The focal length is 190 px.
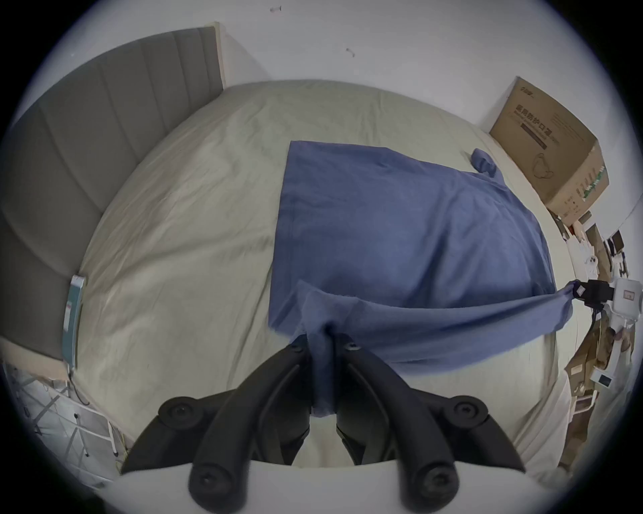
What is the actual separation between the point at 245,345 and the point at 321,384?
0.338 feet

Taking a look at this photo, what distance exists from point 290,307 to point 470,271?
23.7 centimetres

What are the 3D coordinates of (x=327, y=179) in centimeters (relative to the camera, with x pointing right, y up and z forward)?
(0.8, 11.4, 26.3)

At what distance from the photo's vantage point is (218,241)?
205 mm

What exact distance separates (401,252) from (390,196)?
9.5cm

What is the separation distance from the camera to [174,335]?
0.498 feet

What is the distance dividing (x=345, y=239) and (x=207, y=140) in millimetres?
375

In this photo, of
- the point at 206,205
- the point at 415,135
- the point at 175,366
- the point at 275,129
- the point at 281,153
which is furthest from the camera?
the point at 415,135

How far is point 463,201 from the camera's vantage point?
27.5 cm

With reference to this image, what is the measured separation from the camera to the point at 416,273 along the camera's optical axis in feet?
0.67

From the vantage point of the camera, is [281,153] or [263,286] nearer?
[263,286]

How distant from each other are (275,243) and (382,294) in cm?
13.0

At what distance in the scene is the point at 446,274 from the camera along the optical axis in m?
0.20

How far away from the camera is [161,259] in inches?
7.37

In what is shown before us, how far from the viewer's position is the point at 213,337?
0.518 feet

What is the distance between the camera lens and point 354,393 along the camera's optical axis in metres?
0.07

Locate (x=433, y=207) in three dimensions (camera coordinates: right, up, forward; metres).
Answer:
(0.174, 0.078, 0.258)

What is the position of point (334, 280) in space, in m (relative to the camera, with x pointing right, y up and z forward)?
(0.013, -0.023, 0.193)

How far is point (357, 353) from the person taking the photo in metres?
0.08

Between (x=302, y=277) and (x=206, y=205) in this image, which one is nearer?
(x=302, y=277)

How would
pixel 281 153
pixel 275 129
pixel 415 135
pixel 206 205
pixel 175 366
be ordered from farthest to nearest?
pixel 415 135
pixel 275 129
pixel 281 153
pixel 206 205
pixel 175 366

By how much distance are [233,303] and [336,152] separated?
0.29 metres

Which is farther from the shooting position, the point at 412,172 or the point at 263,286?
the point at 412,172
